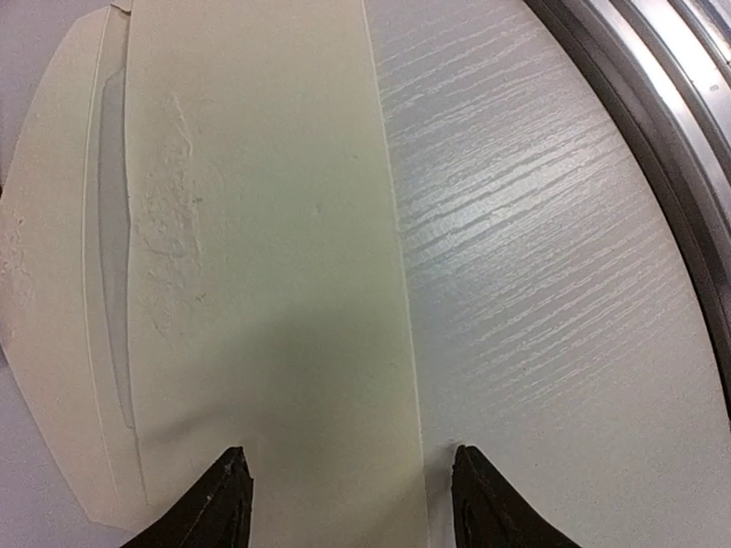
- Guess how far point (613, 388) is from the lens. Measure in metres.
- 0.094 metres from the camera.
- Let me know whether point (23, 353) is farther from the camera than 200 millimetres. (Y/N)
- N
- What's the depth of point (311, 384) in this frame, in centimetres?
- 10.3 centimetres from the camera.
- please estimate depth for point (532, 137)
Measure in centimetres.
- 10.2 centimetres, roughly.
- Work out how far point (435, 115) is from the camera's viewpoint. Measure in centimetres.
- 10.5 centimetres.
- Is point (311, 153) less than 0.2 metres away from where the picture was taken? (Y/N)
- Y
